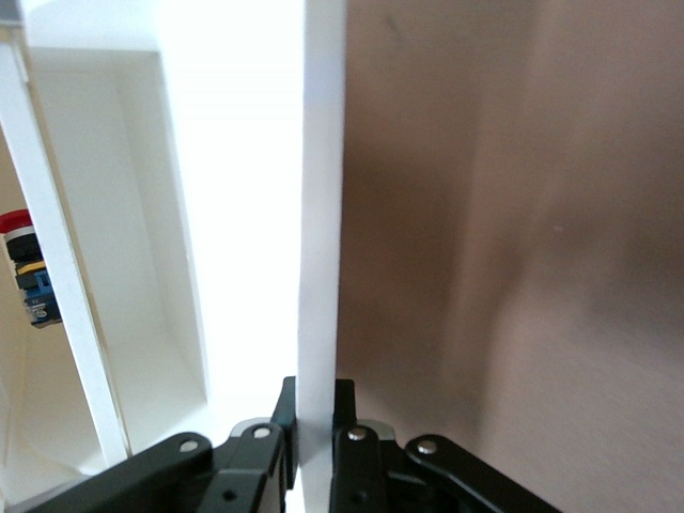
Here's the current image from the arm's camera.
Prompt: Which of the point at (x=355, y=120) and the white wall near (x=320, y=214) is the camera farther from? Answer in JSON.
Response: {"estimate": "point at (x=355, y=120)"}

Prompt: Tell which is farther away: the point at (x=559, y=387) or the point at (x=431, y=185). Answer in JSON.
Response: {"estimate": "point at (x=431, y=185)"}

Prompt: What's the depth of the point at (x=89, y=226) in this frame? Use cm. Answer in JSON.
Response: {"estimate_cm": 33.0}

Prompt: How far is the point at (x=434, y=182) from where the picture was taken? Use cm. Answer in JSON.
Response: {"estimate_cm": 18.7}

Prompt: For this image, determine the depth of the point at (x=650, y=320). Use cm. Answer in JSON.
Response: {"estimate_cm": 12.4}

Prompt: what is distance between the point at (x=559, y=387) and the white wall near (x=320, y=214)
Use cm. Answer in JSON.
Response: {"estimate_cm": 11.6}

